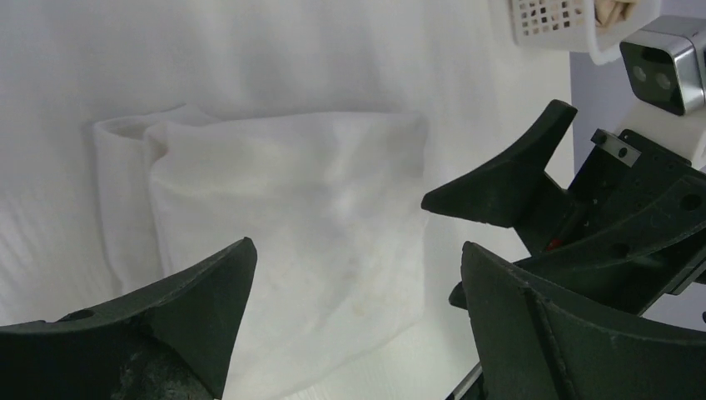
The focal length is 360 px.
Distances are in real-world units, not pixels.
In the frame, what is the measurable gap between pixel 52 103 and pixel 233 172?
10.6cm

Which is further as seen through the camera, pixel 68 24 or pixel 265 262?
pixel 265 262

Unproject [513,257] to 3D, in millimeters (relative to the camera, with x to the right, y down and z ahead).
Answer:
(233, 82, 543)

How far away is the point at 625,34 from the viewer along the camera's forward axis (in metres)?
0.476

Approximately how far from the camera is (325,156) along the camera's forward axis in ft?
1.012

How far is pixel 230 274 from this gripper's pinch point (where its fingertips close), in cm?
5.2

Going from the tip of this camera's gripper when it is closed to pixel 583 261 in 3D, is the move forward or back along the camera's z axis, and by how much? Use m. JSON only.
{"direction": "forward", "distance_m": 0.021}

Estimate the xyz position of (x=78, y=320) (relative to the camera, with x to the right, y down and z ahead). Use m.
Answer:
(-0.053, 0.022, 0.067)

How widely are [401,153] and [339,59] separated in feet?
0.365

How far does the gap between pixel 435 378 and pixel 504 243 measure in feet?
0.693

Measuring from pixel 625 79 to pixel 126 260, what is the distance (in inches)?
28.35

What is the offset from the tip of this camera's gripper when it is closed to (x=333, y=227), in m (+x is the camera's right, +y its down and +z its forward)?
(-0.022, 0.004, 0.172)

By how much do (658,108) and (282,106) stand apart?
24.2 centimetres

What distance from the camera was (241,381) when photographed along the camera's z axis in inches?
11.09

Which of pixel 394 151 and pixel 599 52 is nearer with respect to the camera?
pixel 394 151

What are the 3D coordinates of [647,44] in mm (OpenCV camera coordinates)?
(149, -82, 184)

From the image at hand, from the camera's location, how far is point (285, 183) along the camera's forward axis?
28.7 centimetres

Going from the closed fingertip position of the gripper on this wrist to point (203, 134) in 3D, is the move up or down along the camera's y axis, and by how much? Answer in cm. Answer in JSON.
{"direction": "up", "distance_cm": 6.4}

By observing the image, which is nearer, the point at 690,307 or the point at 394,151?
the point at 394,151

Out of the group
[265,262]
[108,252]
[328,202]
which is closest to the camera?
[108,252]

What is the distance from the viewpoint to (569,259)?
174 millimetres

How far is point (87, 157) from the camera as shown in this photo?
206 millimetres

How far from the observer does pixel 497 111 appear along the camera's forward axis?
46.8cm

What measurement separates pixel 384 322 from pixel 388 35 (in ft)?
0.937

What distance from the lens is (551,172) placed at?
59.6 centimetres

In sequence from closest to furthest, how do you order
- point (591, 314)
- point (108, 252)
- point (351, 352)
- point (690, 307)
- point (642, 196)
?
point (591, 314), point (642, 196), point (108, 252), point (351, 352), point (690, 307)

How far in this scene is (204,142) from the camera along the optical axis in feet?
0.803
